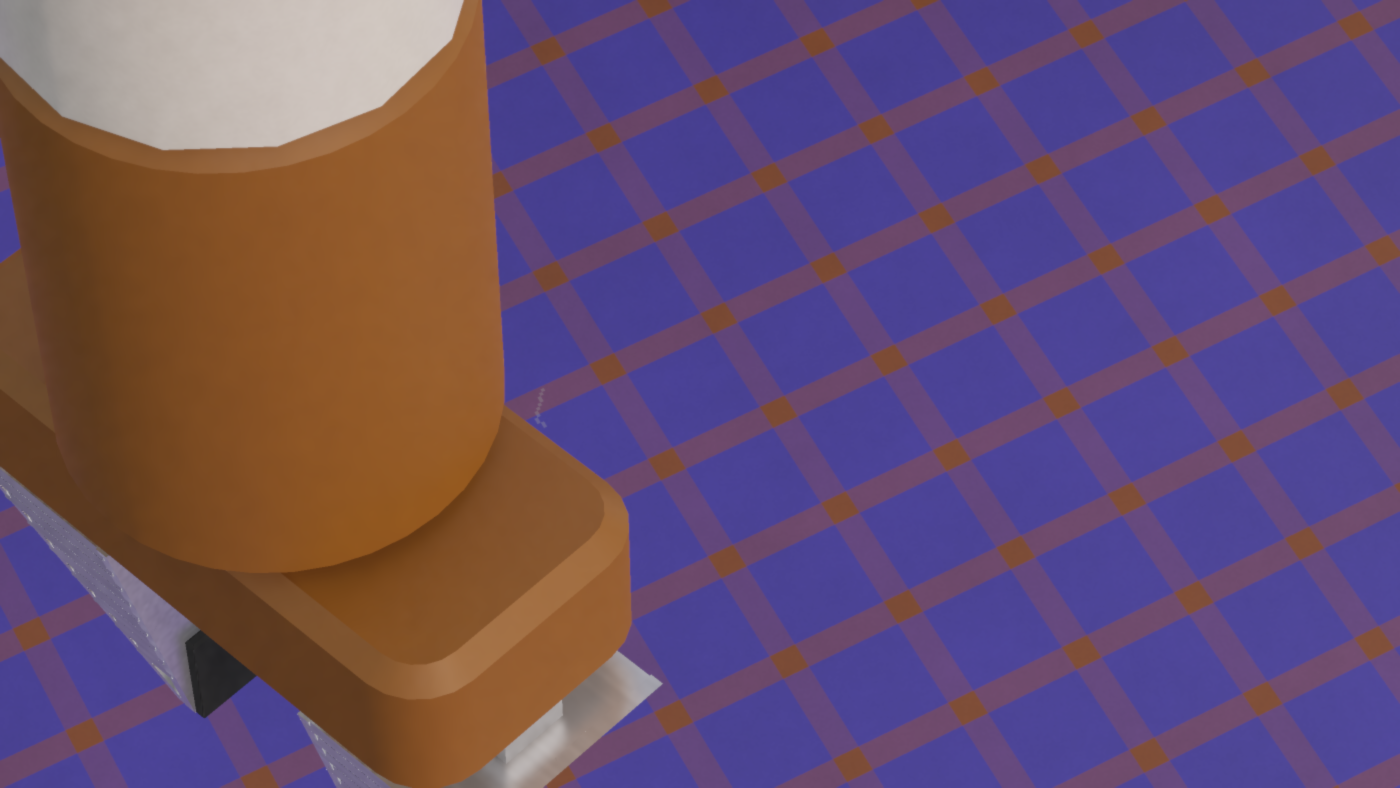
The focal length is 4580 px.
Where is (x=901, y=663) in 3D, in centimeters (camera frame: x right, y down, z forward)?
(4.0, 5.4, 91.8)

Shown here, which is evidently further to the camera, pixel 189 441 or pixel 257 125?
pixel 189 441

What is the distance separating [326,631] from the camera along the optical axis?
0.559 m

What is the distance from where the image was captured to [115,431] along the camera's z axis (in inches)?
21.47

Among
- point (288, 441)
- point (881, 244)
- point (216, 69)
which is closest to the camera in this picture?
point (216, 69)

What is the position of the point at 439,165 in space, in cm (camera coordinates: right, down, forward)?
(-3.0, -2.6, 51.9)

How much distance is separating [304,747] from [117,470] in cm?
36.3

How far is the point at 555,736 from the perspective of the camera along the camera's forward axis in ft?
1.919

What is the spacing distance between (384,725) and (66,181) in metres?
0.087

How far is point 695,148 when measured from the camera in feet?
3.228

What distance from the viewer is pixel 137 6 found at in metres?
0.482

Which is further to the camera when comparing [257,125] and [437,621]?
[437,621]

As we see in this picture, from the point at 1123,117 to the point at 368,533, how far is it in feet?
1.494

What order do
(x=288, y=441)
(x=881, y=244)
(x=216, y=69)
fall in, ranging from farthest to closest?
(x=881, y=244), (x=288, y=441), (x=216, y=69)

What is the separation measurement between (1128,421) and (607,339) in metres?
0.110

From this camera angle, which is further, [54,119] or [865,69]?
[865,69]

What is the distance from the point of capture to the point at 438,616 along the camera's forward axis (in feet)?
1.831

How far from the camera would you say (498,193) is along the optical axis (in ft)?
3.211

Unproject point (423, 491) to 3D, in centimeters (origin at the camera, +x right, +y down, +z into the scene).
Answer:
(-3.4, 1.2, 55.8)

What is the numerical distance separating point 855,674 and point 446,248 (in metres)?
0.397

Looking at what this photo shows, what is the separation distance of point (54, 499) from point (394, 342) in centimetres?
8.0

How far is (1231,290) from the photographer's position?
963 millimetres

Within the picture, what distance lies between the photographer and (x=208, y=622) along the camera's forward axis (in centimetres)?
58.1
